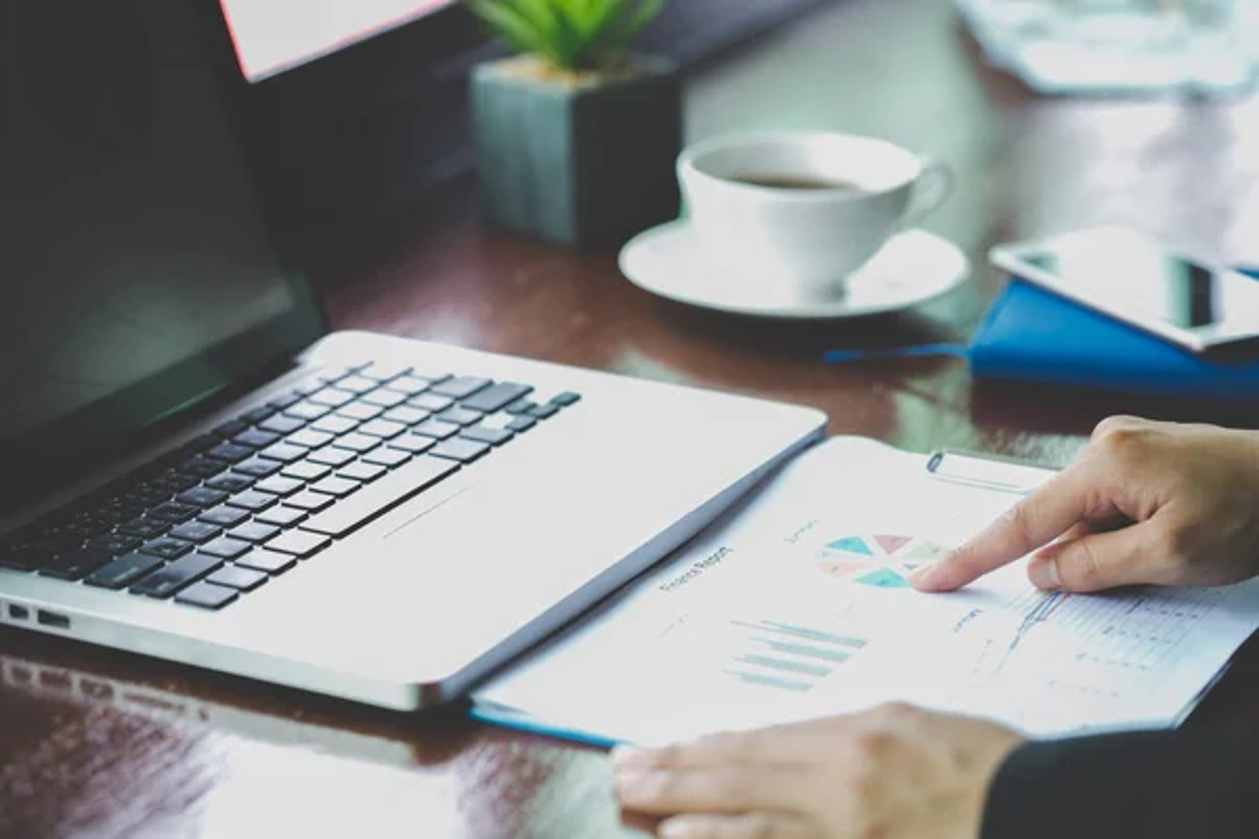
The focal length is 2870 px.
Query: Could you check if the white coffee cup is closer to the camera than 90 centimetres?
Result: no
Query: Please report the distance between the lens and the teal plant pot.
Result: 142 centimetres
Query: So how far away from us is the spot at [252, 238] in this picture?
Result: 121 centimetres
Query: Let me know the depth of the laptop key at pixel [380, 498].
Result: 109 centimetres
Query: distance from camera to the white saucer?
Result: 132 centimetres
Query: Calculate the distance from the white coffee cup at pixel [802, 217] to the laptop key at pixel [380, 498].
Result: 29 centimetres
Query: How much more remote from the camera is the spot at [1218, 384] than the spot at [1022, 594]?
Result: 17 centimetres
Query: Range to the spot at [1058, 296]?
Result: 129 centimetres
